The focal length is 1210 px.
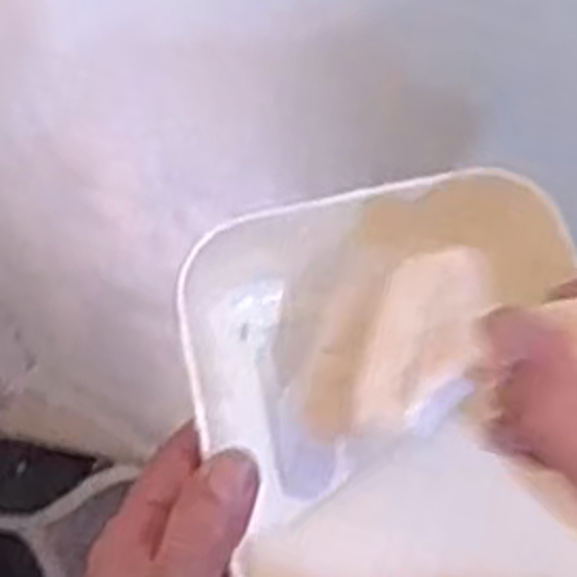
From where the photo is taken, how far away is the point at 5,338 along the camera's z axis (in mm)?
1439

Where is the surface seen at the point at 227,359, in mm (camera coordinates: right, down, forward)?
(-24, 27, 478)

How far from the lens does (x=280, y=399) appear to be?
0.481 metres

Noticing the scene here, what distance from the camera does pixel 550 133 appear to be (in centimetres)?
55.1

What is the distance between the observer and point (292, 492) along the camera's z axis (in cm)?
47.5

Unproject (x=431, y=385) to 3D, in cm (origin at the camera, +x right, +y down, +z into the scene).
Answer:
(4.2, 2.8, 36.7)

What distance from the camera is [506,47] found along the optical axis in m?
0.537

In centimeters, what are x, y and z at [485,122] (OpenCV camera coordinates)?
(9.4, -7.9, 57.3)

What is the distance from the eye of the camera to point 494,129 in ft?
1.873

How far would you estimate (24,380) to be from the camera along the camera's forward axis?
1475 mm

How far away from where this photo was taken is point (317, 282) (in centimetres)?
48.4

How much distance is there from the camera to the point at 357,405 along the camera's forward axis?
39.9 cm
